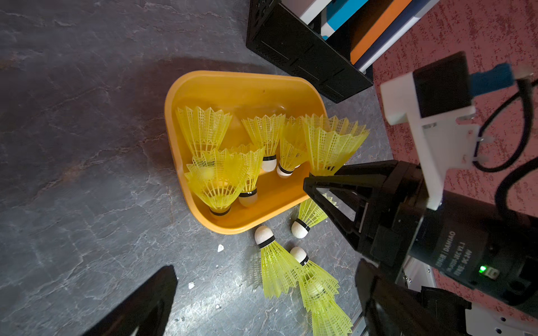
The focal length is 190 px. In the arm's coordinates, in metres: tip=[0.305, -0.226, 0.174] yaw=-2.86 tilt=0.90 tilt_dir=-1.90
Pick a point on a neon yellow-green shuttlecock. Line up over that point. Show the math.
Neon yellow-green shuttlecock: at (335, 137)
Going straight down, the gripper lands at: (187, 239)
Offset right in the image ≈ 0.083 m
Offset up in the image ≈ 0.090 m
Image right, in the arm's axes = (cos(yaw), sin(yaw)) = (cos(-2.86), sin(-2.86)) = (-0.961, -0.278)
Image up, in the arm's axes = (-sin(yaw), cos(yaw)) = (0.278, -0.961)
Move = offset right * image right + offset up * image up = 0.083 * (-0.961, -0.278) + 0.090 * (0.278, -0.961) = (-0.055, -0.110) m
New position = tip + move = (0.305, -0.226) + (-0.055, -0.110) = (0.250, -0.336) m
Length of the move = sqrt((-0.055)^2 + (-0.110)^2) = 0.123 m
Lined up to begin with (within 0.02 m)? 0.123 >= 0.02, so no
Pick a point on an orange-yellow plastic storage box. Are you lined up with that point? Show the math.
Orange-yellow plastic storage box: at (247, 95)
Going straight down, the gripper lands at: (187, 239)
Offset right in the image ≈ 0.059 m
Offset up in the image ≈ 0.184 m
Image right, in the arm's axes = (cos(yaw), sin(yaw)) = (cos(-2.86), sin(-2.86)) = (-0.961, -0.278)
Image up, in the arm's axes = (-sin(yaw), cos(yaw)) = (0.278, -0.961)
Move = offset right * image right + offset up * image up = 0.059 * (-0.961, -0.278) + 0.184 * (0.278, -0.961) = (-0.006, -0.193) m
New position = tip + move = (0.305, -0.226) + (-0.006, -0.193) = (0.299, -0.419) m
Length of the move = sqrt((-0.006)^2 + (-0.193)^2) = 0.193 m
Lined up (within 0.02 m)? 0.193 >= 0.02, so no
